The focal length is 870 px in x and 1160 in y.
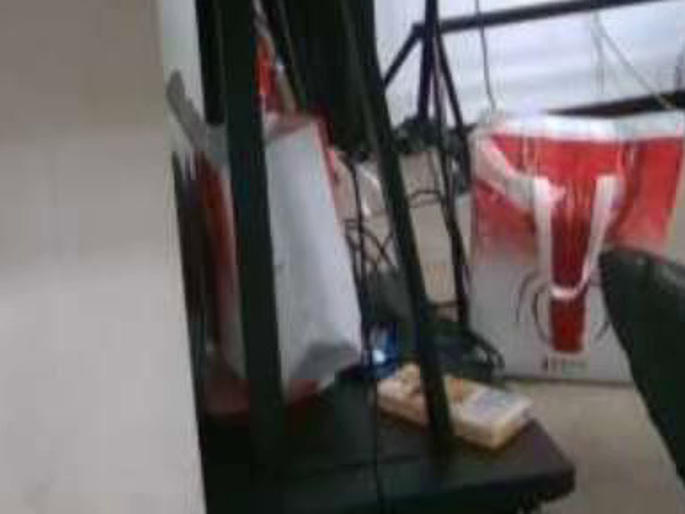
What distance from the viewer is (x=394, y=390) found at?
1.208m

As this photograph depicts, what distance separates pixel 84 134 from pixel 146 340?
17.0 centimetres

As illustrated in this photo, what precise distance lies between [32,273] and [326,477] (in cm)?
41.4

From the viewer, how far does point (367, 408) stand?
1206 mm

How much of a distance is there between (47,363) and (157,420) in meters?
0.122

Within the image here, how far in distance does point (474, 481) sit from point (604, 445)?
0.320 m

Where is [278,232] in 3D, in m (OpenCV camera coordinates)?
(-0.078, -0.021, 1.094)

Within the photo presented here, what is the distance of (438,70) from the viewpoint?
1811 mm

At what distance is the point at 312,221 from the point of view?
1.121 metres

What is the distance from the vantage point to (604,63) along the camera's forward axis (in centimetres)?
320.7

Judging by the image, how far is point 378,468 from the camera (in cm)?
106.9

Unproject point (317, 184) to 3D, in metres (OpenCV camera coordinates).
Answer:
(-0.031, -0.068, 1.128)

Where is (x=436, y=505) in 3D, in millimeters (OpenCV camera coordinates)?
(105, 213, 1025)

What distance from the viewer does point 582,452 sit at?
4.163 ft

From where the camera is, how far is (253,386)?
1.028 m

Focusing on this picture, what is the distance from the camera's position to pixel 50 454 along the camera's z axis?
866 millimetres
